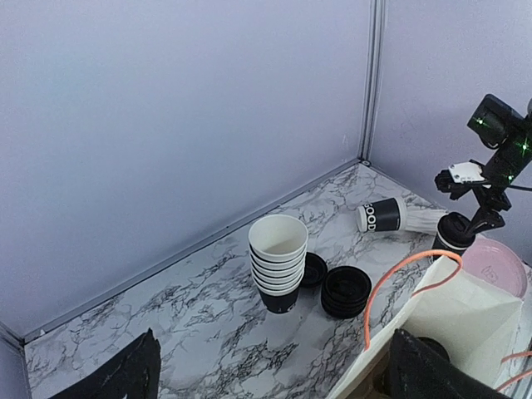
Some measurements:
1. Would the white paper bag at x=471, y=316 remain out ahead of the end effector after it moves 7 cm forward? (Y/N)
Y.
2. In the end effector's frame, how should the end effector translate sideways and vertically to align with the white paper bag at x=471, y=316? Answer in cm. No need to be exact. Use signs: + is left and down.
(-25, 15)
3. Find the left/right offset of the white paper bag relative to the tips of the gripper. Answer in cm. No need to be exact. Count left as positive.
-25
